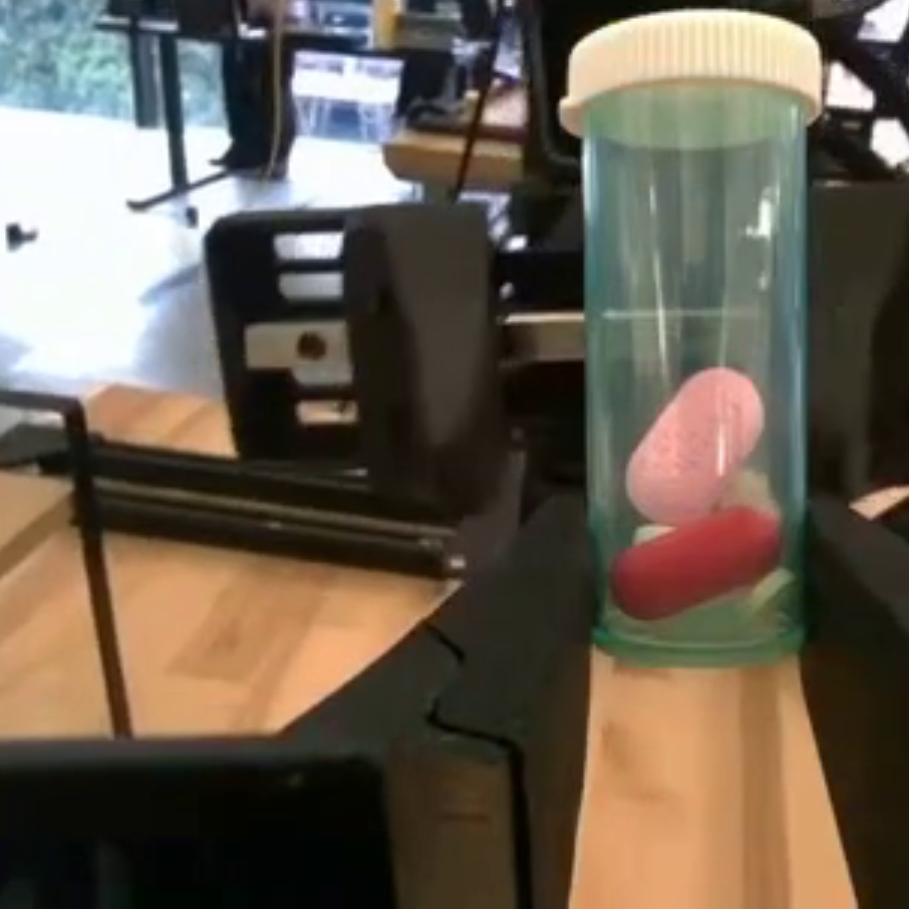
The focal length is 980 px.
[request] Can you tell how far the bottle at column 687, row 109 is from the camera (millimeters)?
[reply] ~96 millimeters
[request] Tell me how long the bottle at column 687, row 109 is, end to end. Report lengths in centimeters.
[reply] ~6.4 centimeters
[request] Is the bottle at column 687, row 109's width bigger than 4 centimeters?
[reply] no
